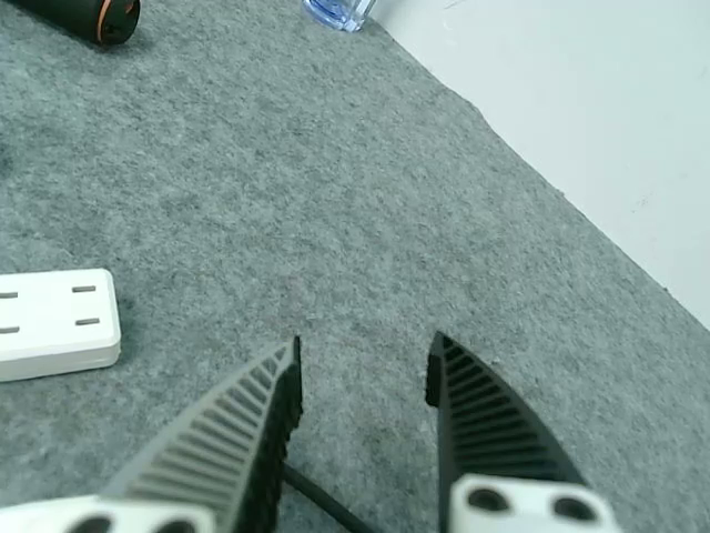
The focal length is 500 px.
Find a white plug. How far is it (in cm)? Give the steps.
Position in the image: (60, 328)
Opposite edges: (54, 271), (61, 372)
Span in the image = sqrt((61 - 54)**2 + (372 - 271)**2) = 101 px
True span ~ 3.3 cm
Distance from the camera = focal length * true span / span in the image = 500 * 3.3 / 101 = 16.3 cm
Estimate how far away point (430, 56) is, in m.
0.436
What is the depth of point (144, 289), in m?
0.201
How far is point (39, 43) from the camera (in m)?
0.242
